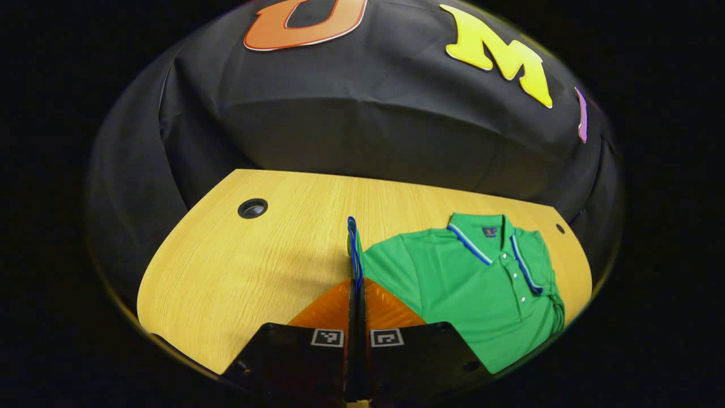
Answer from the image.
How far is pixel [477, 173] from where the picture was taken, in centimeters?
Roughly 34.1cm.
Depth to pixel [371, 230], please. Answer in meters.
Roughly 0.243m.
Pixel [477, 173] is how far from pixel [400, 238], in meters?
Roughly 0.271m.
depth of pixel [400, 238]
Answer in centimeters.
Roughly 23.3cm.
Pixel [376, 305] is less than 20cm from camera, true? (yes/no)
Yes.
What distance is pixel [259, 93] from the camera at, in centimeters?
Roughly 23.2cm.
